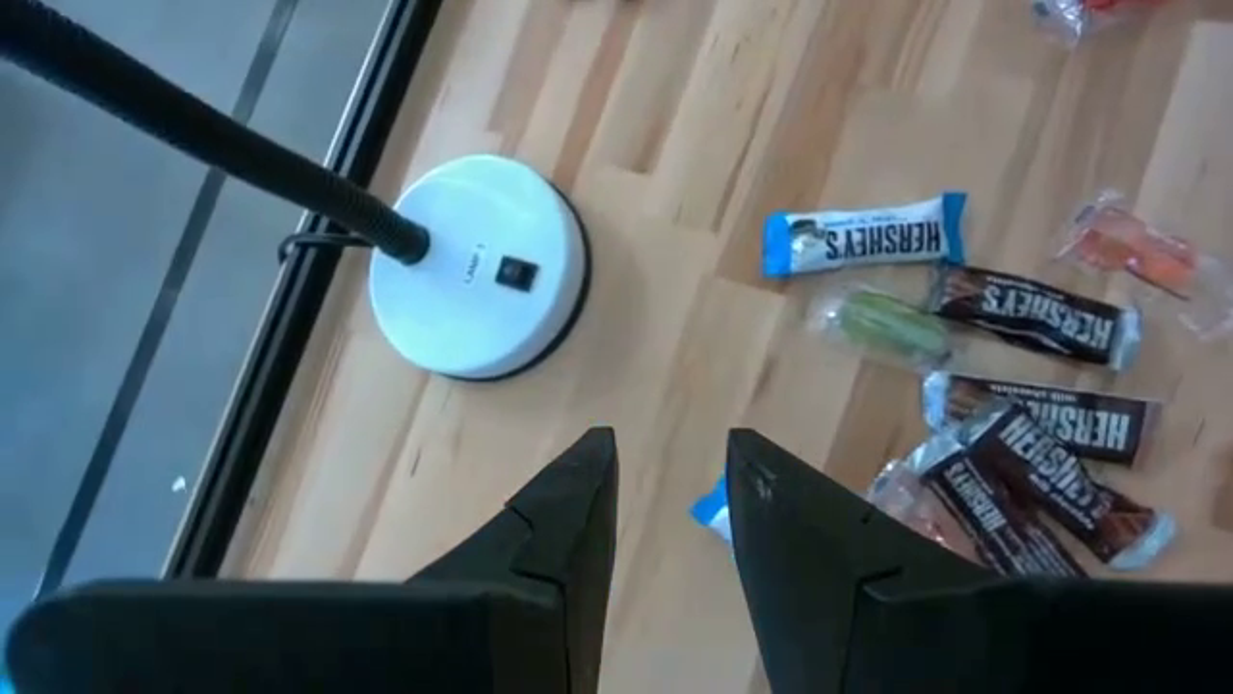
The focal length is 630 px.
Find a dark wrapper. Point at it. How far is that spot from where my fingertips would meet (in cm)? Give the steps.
Where the fingertips would meet: at (678, 461), depth ~ 11.0 cm
Dark wrapper: at (1050, 320), depth ~ 26.8 cm
Forward = object depth - fingertip depth = 26.8 - 11.0 = 15.8 cm
Right of the fingertips ~ 17.6 cm
Down from the fingertips ~ -3.2 cm
Distance = sqrt(forward**2 + right**2 + down**2) = sqrt(15.8**2 + 17.6**2 + (-3.2)**2) = 23.9 cm
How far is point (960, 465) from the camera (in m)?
0.267
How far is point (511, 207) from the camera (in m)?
0.335
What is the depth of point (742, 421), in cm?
31.1
